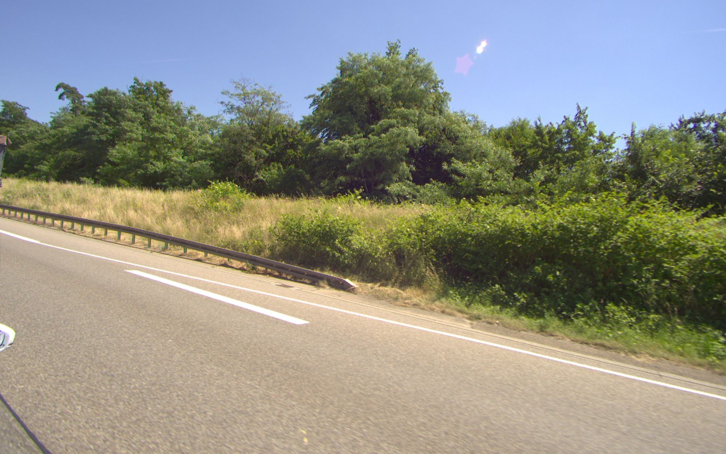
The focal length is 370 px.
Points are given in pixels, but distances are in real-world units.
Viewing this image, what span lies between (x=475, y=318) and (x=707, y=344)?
435cm

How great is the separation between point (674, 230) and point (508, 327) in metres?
5.07

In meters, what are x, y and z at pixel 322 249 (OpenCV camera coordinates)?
(-1.45, 0.40, 12.91)

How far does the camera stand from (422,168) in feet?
101

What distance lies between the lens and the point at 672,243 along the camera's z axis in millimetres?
9537

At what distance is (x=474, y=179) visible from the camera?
25656 mm

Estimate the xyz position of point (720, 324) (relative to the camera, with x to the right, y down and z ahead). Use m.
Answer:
(7.73, 1.83, 8.11)

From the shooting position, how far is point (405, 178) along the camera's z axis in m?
26.2

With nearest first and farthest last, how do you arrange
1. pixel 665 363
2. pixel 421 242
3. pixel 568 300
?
1. pixel 665 363
2. pixel 568 300
3. pixel 421 242

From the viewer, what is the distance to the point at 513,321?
846 centimetres

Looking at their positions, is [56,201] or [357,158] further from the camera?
[56,201]

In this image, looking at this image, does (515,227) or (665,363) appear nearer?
(665,363)

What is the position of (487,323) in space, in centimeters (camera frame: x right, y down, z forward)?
(279, 187, 844)

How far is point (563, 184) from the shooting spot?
1926cm

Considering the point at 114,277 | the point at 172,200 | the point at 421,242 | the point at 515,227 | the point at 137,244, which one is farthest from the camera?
the point at 172,200

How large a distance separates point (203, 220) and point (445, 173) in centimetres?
2018

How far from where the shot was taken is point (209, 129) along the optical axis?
163ft

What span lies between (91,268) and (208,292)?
11.4 ft

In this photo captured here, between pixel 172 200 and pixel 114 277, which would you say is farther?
pixel 172 200

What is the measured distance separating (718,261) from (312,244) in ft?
36.9

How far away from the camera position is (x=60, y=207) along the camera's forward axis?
26.1 m

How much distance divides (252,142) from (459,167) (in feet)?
82.9

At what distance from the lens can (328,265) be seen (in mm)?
12745
